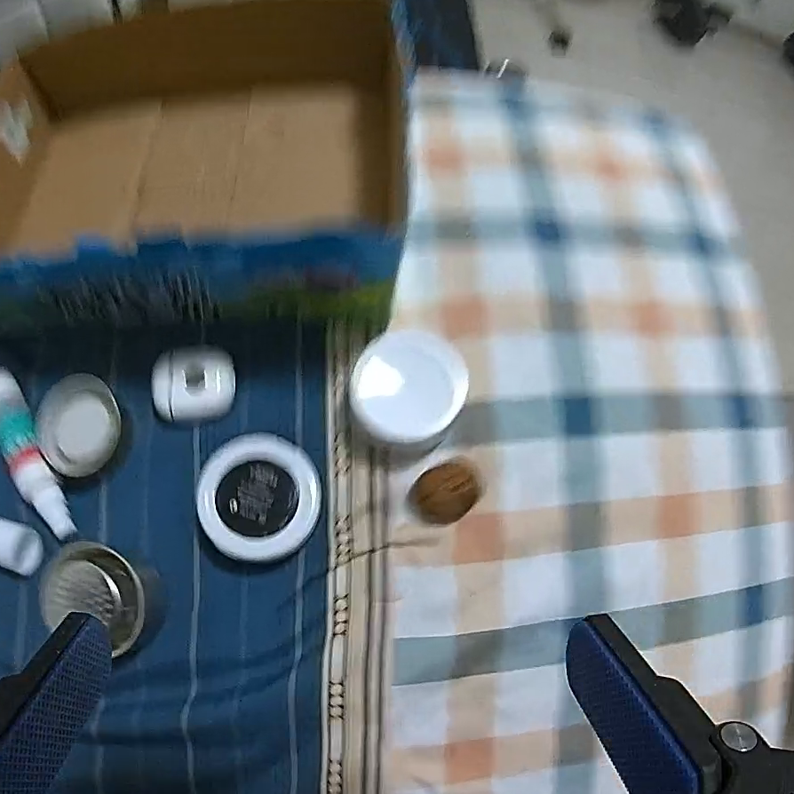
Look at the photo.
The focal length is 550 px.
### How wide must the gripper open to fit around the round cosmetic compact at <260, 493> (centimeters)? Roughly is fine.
roughly 8 centimeters

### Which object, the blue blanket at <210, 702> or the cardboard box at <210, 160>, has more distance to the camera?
I'd go with the cardboard box.

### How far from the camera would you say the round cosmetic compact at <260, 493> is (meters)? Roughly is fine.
0.34 meters.

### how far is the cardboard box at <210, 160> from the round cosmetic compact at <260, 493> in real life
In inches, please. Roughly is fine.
~11 inches

